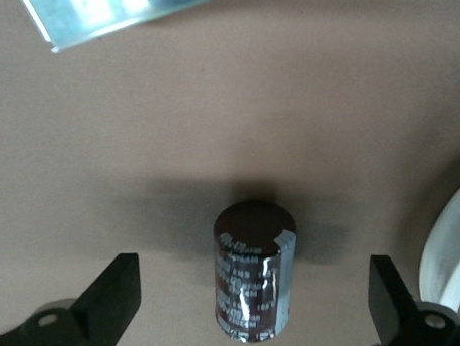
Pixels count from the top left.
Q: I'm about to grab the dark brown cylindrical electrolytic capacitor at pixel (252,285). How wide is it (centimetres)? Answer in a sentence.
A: For the dark brown cylindrical electrolytic capacitor at pixel (252,285), the width is 2.8 cm.
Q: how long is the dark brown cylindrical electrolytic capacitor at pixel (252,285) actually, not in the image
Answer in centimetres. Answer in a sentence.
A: The actual length of the dark brown cylindrical electrolytic capacitor at pixel (252,285) is close to 5.3 cm.
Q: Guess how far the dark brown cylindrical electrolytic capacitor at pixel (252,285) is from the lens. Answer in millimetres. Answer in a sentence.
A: The distance between the lens and the dark brown cylindrical electrolytic capacitor at pixel (252,285) is 135 mm.
